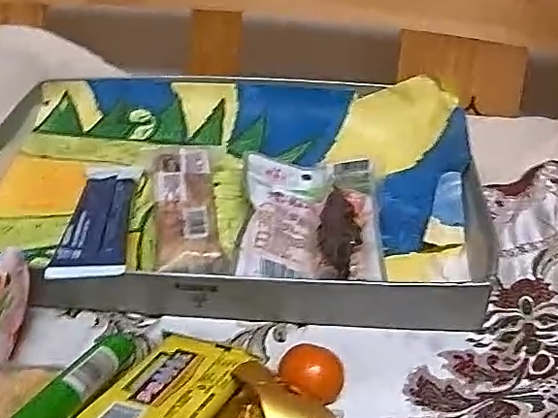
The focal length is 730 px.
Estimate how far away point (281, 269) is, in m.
0.426
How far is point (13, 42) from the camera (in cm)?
60.4
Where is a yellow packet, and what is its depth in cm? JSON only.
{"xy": [167, 407], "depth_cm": 32.1}
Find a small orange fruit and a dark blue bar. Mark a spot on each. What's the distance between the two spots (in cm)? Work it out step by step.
Small orange fruit: at (312, 370), depth ≈ 34.4 cm
Dark blue bar: at (99, 228), depth ≈ 43.7 cm
Gap across the image ≈ 13.7 cm
Depth gap = 43.7 − 34.4 = 9.3 cm
Distance = √(gap across the image² + depth gap²) = √(13.7² + 9.3²) = 16.6 cm
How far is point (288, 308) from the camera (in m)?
0.395
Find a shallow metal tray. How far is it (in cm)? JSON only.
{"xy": [264, 298], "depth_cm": 39.4}
